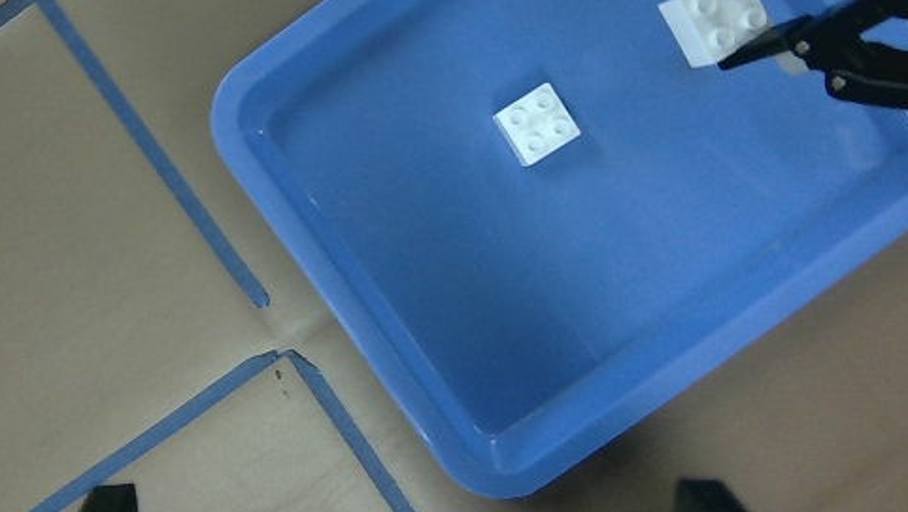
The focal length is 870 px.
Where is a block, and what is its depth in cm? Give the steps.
Position in the image: (537, 125)
Edges: (509, 142), (565, 106)
Size in pixels = √((565 − 509)² + (142 − 106)²) = 67 px
Real size ≈ 3.6 cm
Distance = focal length × real size / size in pixels = 870 × 3.6 / 67 = 46.7 cm
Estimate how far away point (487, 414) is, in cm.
48.7
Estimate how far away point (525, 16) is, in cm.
49.0
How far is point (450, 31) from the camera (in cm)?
49.2
